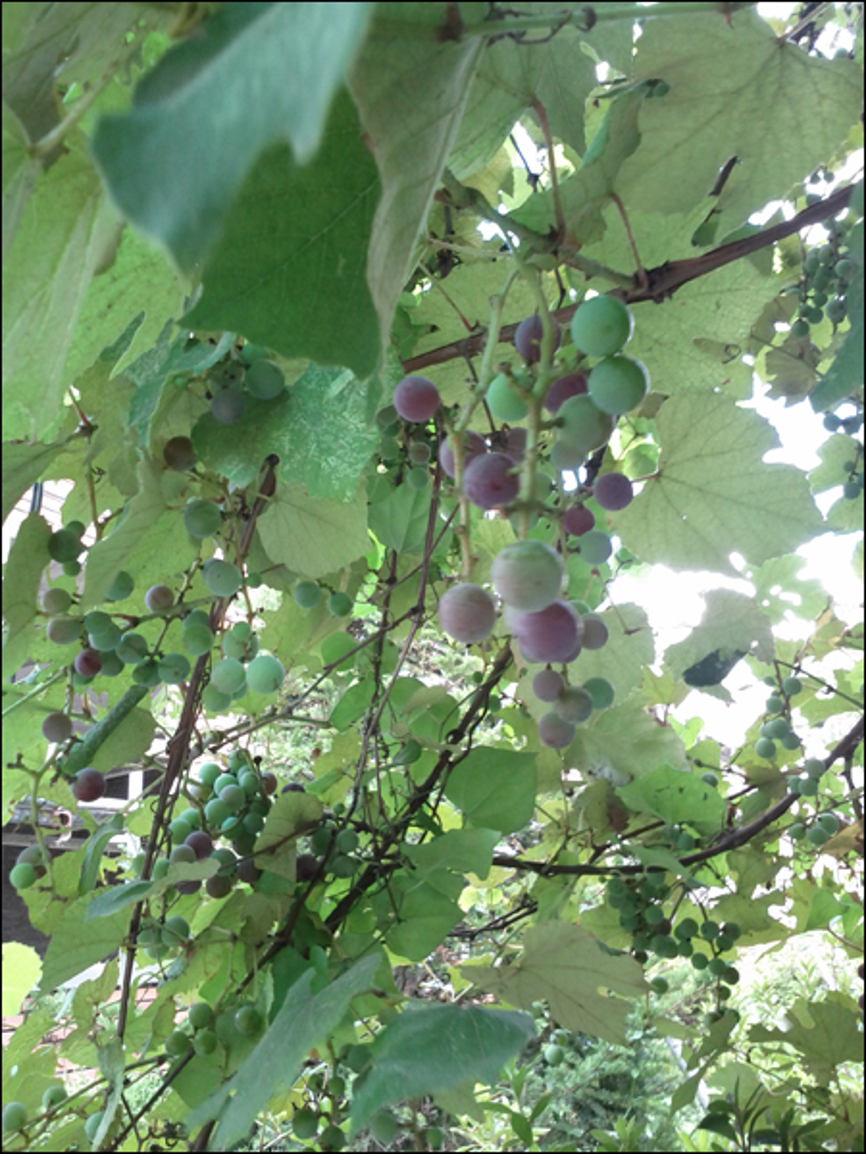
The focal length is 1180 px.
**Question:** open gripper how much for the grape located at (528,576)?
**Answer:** 2 centimeters

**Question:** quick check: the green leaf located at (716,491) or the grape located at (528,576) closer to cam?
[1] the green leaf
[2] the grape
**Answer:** [2] the grape

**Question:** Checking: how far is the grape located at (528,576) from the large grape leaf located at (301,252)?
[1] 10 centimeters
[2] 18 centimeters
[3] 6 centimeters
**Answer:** [1] 10 centimeters

